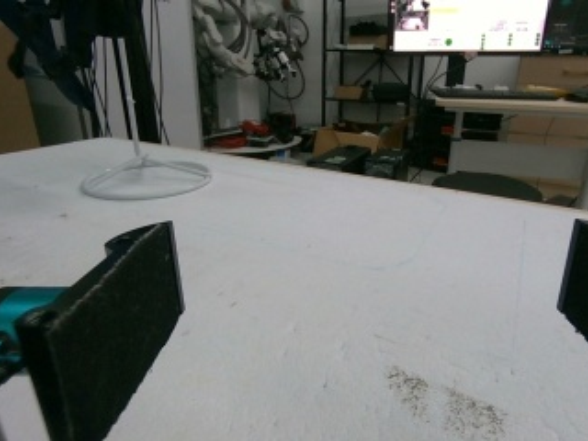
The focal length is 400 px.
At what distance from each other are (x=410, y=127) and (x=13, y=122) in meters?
2.26

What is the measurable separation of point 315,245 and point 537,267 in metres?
0.16

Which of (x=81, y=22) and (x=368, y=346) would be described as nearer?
(x=368, y=346)

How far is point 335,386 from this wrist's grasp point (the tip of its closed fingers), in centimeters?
9.1

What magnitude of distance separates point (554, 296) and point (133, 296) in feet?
0.80

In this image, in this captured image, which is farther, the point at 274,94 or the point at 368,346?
the point at 274,94

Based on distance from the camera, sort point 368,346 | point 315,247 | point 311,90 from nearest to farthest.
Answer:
point 368,346 → point 315,247 → point 311,90

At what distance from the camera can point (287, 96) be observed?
3397mm

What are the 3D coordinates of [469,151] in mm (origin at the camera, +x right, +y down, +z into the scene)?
(776, -304, 1702)

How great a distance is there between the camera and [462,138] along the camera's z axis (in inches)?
67.53

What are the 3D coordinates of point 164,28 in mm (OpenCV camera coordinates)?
(-626, -937, 1995)

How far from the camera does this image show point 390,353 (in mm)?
191

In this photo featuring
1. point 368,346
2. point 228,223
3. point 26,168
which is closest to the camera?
point 368,346

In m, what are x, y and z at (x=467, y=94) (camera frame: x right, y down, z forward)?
(0.622, -0.450, 1.377)

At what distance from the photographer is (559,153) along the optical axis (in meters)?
1.60

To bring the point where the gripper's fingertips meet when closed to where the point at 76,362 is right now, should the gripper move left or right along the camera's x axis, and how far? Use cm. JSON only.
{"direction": "left", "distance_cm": 4.9}

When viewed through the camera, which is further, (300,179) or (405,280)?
(300,179)

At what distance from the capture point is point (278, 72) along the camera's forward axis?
9.567 ft

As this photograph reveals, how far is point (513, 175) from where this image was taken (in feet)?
5.58

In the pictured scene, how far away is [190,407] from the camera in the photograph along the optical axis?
6.57 inches

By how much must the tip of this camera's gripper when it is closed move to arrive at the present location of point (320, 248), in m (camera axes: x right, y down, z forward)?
(0.002, 0.015, 0.187)

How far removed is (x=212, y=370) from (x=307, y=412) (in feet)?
0.16

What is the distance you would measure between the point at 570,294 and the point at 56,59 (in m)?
0.47

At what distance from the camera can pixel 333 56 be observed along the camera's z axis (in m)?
3.17

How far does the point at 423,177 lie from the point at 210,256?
246.5 cm

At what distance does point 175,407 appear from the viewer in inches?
6.58

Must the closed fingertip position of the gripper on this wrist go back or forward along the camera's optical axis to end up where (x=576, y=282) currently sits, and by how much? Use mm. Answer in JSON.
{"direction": "back", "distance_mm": 35}
